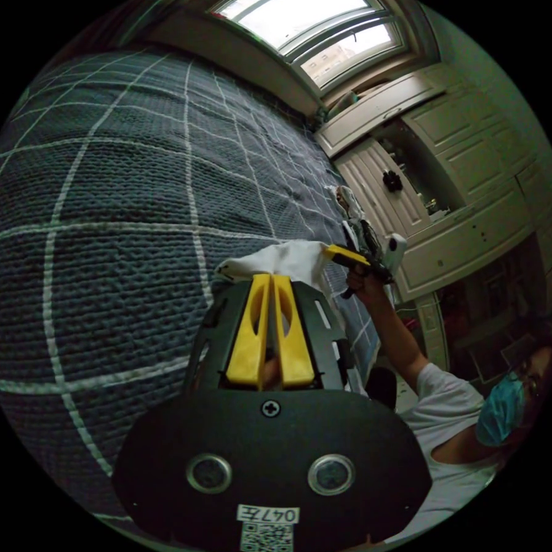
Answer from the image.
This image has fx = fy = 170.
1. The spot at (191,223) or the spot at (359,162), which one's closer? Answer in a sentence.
Between the spot at (191,223) and the spot at (359,162), the nearer to the camera turns out to be the spot at (191,223).
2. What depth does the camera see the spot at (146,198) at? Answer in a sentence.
Seen from the camera, the spot at (146,198) lies at a depth of 6.9 inches.
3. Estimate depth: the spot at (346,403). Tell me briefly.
The camera depth at the spot at (346,403) is 1.8 inches.
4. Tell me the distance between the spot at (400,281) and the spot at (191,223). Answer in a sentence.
The 3D distance between the spot at (400,281) and the spot at (191,223) comes to 61.5 inches.
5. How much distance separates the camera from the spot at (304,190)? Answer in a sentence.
The spot at (304,190) lies at roughly 26.1 inches from the camera.
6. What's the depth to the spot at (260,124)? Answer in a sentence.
The distance between the lens and the spot at (260,124) is 26.4 inches.
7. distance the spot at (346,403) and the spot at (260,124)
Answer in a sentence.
Measured in 3D, the distance from the spot at (346,403) to the spot at (260,124) is 40.5 inches.
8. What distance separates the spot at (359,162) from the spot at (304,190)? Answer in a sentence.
In the real scene, the spot at (359,162) and the spot at (304,190) are separated by 45.8 inches, point to point.
